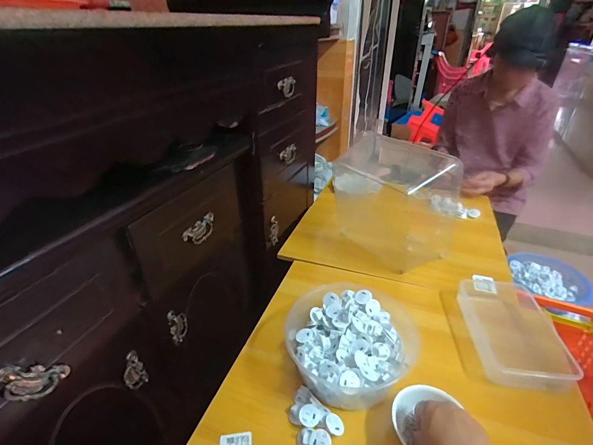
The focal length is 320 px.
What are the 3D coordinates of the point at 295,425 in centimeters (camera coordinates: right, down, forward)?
(-0.1, 33.4, 53.4)

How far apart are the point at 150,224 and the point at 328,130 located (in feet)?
4.597

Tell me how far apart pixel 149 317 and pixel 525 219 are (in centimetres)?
240.4

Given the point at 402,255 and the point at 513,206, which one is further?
the point at 513,206

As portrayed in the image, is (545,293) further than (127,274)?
Yes

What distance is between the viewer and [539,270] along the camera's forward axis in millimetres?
1169

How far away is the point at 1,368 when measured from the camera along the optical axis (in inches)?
14.33

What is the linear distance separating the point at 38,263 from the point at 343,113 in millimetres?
1623

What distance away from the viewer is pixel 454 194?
3.705 ft

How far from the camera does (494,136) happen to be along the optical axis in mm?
1228

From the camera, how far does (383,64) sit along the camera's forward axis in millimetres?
2316

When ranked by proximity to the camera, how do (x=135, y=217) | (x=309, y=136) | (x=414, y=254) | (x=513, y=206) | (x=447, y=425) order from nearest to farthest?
(x=447, y=425)
(x=135, y=217)
(x=414, y=254)
(x=309, y=136)
(x=513, y=206)

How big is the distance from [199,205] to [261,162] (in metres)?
0.209

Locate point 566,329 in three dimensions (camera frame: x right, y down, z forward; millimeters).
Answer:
(871, 346, 1049)

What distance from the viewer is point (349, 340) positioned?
0.598 meters

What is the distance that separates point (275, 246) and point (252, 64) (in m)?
0.485

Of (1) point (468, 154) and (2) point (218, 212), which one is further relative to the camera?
(1) point (468, 154)

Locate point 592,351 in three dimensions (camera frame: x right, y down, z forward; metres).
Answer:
(0.931, 0.406, 1.022)

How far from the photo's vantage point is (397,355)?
0.554 m

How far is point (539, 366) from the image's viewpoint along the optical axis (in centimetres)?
58.8

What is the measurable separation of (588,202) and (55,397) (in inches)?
113.03

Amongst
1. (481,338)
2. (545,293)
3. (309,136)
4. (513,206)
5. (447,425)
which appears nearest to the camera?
(447,425)

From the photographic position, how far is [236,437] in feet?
1.689
